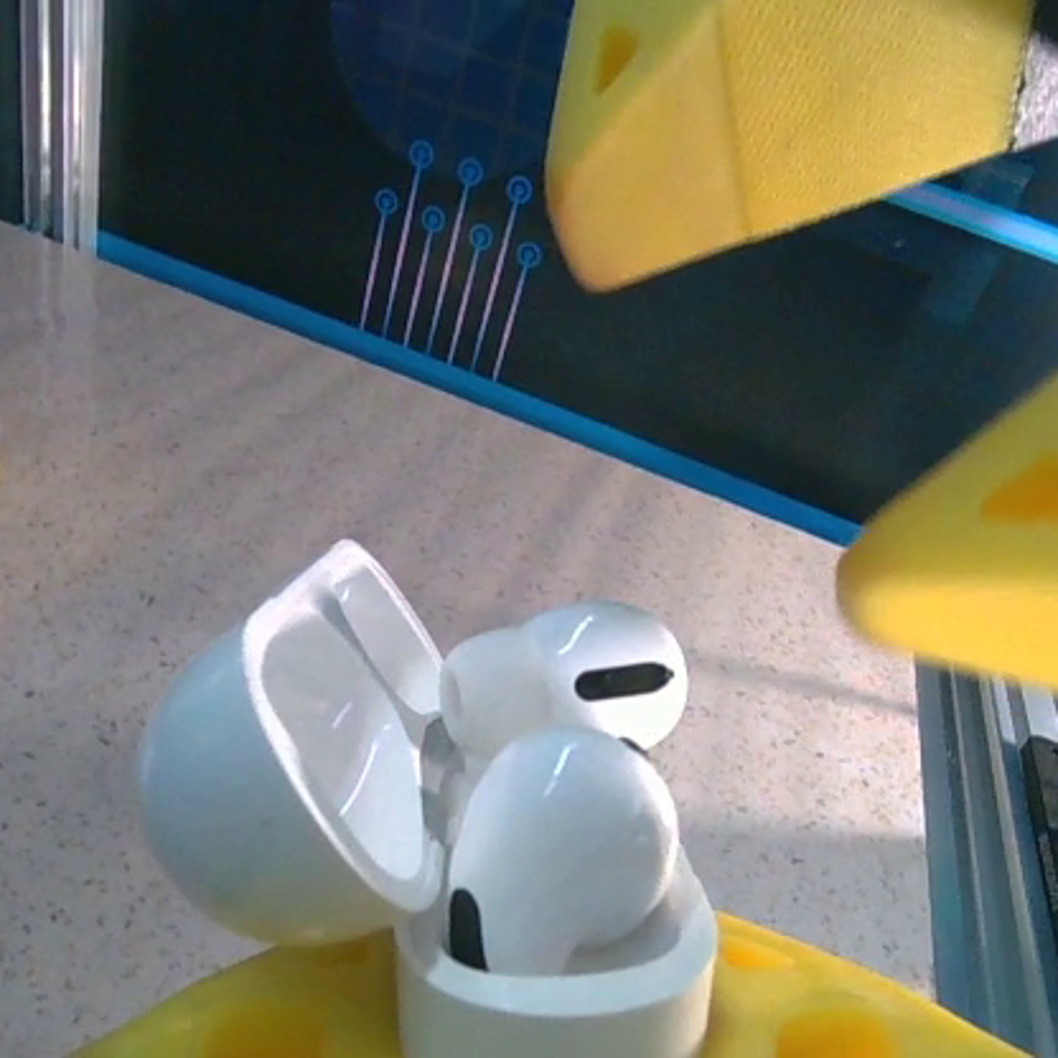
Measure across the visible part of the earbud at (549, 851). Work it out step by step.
Real size ≈ 1.4 cm
Endpoints: (458, 829), (667, 881)
Apparent size = √((667 − 458)² + (881 − 829)²) = 215 px
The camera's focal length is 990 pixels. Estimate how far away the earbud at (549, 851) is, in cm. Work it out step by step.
Depth = focal length × real size ÷ apparent size = 990 × 1.4 ÷ 215 = 6.4 cm
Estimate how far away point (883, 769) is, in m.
0.474
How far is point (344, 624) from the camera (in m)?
0.084
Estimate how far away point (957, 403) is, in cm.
65.5
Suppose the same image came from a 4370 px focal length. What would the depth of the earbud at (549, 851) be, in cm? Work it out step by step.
Depth = focal length × real size ÷ apparent size = 4370 × 1.4 ÷ 215 = 28.5 cm
